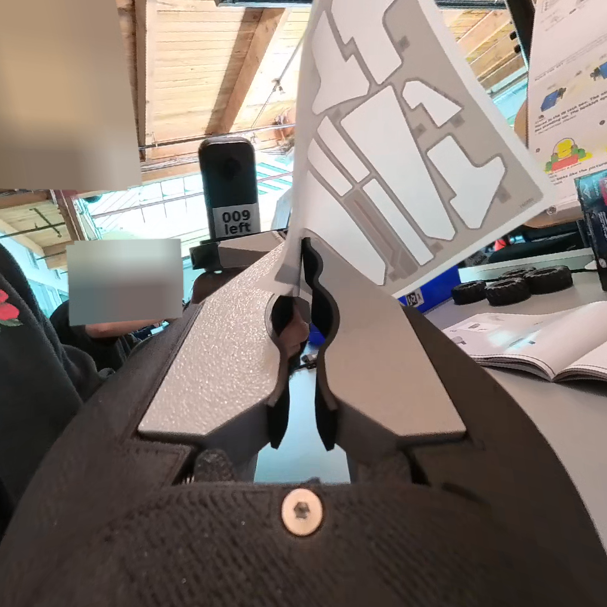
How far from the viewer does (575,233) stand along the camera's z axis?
2038 mm

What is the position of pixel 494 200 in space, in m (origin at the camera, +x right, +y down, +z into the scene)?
(0.065, -0.035, 0.114)

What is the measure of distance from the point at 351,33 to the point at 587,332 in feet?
1.072

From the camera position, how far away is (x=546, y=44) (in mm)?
529

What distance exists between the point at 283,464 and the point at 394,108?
0.908 feet

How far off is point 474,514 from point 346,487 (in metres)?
0.018

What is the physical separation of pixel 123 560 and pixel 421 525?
0.131ft

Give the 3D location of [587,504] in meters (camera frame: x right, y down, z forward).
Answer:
(0.133, 0.093, 0.173)

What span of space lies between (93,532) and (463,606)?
48 mm

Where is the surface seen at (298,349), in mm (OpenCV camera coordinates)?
(-4, 32, 257)

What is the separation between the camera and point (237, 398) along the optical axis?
72mm

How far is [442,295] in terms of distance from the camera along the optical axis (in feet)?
2.089

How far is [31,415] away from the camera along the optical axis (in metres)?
0.221

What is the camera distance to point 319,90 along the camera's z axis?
10.5 cm

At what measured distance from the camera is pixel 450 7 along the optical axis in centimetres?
353.0

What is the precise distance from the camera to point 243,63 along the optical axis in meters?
3.949

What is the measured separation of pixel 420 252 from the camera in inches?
5.11
